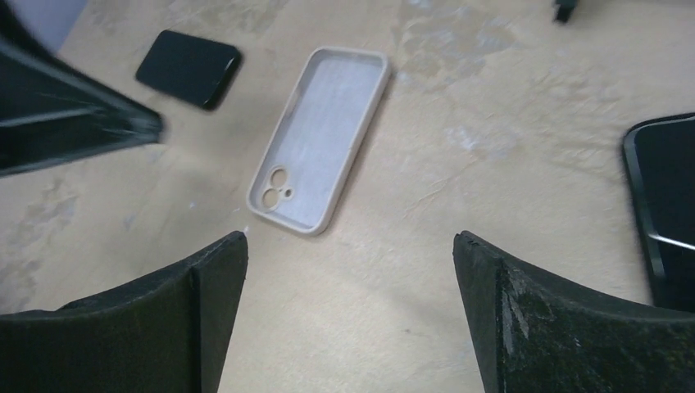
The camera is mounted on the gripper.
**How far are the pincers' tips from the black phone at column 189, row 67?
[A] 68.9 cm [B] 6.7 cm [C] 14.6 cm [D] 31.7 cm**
[D]

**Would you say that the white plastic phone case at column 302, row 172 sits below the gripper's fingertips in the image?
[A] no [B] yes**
[A]

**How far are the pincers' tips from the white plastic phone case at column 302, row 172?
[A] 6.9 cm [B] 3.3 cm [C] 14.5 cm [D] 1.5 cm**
[C]

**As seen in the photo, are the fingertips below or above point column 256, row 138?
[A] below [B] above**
[A]

